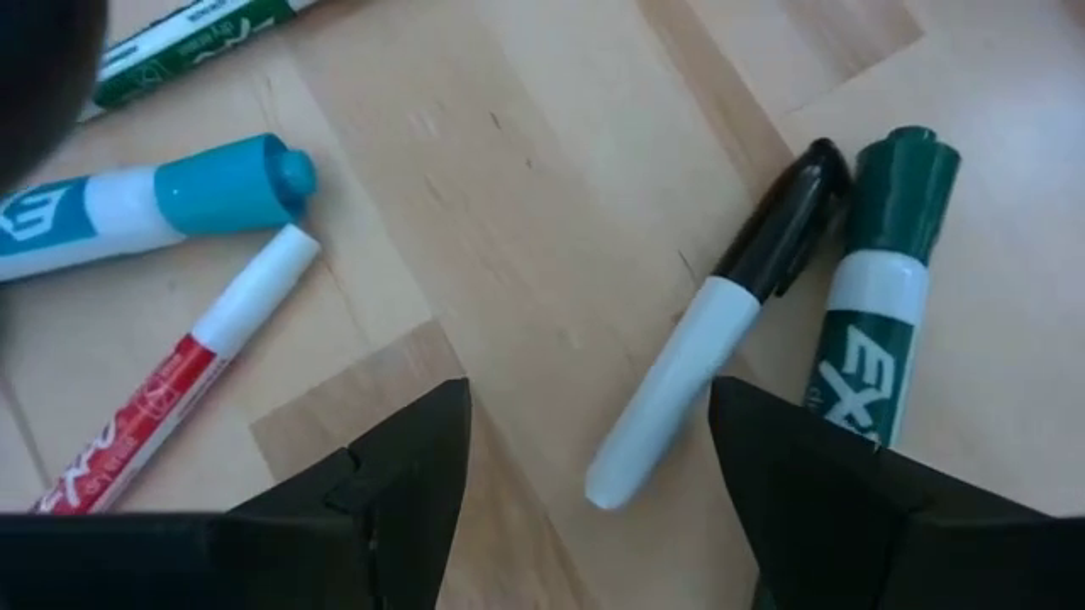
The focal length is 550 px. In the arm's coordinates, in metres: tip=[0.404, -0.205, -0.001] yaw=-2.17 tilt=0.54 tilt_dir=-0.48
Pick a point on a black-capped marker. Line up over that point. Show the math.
Black-capped marker: at (712, 322)
Spot straight below the gripper: (596, 406)
Offset right in the image ≈ 0.024 m
Offset up in the image ≈ 0.016 m
Image right, in the arm's axes = (cos(yaw), sin(yaw)) = (cos(-2.17), sin(-2.17)) = (-0.564, -0.826)
Image up, in the arm's axes = (-sin(yaw), cos(yaw)) = (0.826, -0.564)
Move = offset right × image right + offset up × image up = 0.024 × (-0.564, -0.826) + 0.016 × (0.826, -0.564) = (0.000, -0.029) m
Target = tip + move = (0.404, -0.205) + (0.000, -0.029) = (0.404, -0.234) m
Distance to move = √(0.000² + (-0.029)²) = 0.029 m
Lined up to begin with (within 0.02 m)? 0.029 ≥ 0.02, so no
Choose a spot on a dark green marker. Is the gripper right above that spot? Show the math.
Dark green marker: at (873, 290)
Spot straight below the gripper: (596, 406)
Offset right in the image ≈ 0.053 m
Offset up in the image ≈ 0.022 m
Image right, in the arm's axes = (cos(yaw), sin(yaw)) = (cos(-2.17), sin(-2.17)) = (-0.564, -0.826)
Image up, in the arm's axes = (-sin(yaw), cos(yaw)) = (0.826, -0.564)
Move = offset right × image right + offset up × image up = 0.053 × (-0.564, -0.826) + 0.022 × (0.826, -0.564) = (-0.012, -0.056) m
Target = tip + move = (0.404, -0.205) + (-0.012, -0.056) = (0.392, -0.261) m
Distance to move = √((-0.012)² + (-0.056)²) = 0.057 m
Lined up (within 0.02 m)? 0.057 ≥ 0.02, so no
